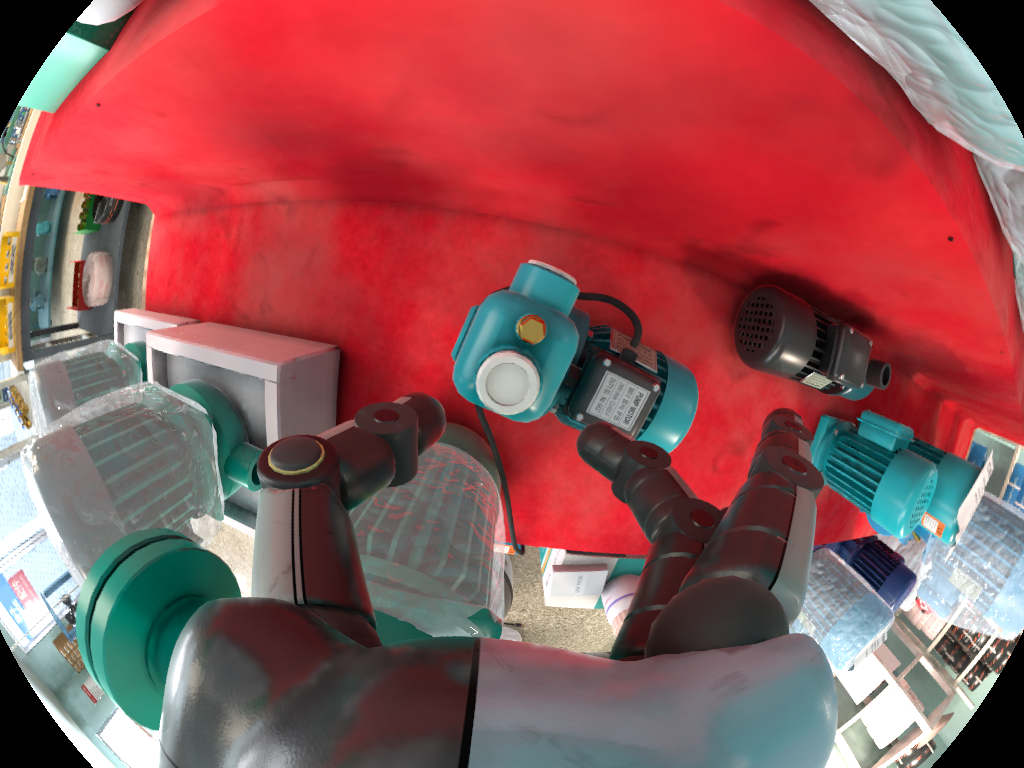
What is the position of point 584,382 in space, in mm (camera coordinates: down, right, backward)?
(-1, 63, -292)

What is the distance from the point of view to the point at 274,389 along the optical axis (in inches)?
12.15

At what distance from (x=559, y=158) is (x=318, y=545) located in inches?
11.84

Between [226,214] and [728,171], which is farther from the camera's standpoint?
[226,214]

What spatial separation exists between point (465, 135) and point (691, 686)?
12.50 inches

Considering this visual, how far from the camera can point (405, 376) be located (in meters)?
0.458

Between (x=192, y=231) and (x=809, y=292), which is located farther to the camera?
(x=192, y=231)

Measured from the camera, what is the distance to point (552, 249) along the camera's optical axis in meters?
0.421

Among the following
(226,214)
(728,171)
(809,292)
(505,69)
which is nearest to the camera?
(505,69)

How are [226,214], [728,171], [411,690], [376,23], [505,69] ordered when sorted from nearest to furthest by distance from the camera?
[411,690]
[376,23]
[505,69]
[728,171]
[226,214]

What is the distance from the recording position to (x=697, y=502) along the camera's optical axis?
0.103 metres

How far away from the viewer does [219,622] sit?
0.025 metres

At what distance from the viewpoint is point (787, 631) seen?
0.030 metres

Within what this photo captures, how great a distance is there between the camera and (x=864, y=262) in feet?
0.639

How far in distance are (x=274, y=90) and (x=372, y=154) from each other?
14.3 centimetres

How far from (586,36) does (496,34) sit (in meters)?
0.044

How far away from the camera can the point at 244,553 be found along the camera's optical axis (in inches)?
54.44

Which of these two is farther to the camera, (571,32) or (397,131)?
(397,131)

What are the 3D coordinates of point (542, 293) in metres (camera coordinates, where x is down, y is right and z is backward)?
(-0.067, 0.023, -0.249)

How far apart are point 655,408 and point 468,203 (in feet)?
1.097

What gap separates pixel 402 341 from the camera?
1.468ft

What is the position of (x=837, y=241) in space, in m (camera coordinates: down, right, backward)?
(-0.131, 0.299, -0.193)

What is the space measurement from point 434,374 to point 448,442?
10.9cm
